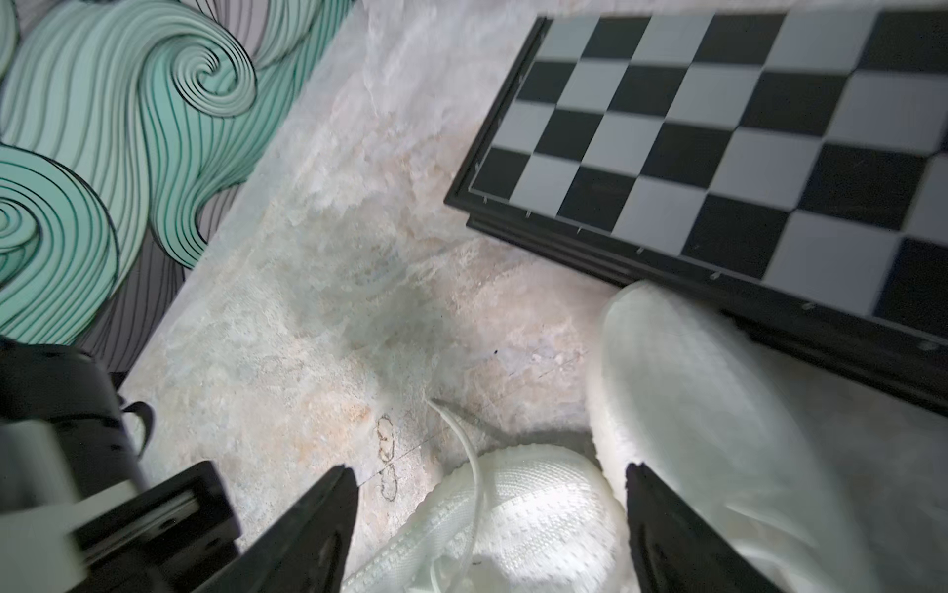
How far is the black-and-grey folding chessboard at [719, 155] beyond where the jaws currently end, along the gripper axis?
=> 13 centimeters
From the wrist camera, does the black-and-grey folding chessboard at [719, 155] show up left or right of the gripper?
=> right
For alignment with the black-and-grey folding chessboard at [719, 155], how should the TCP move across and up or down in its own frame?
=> right: 12 centimeters, up: 7 centimeters
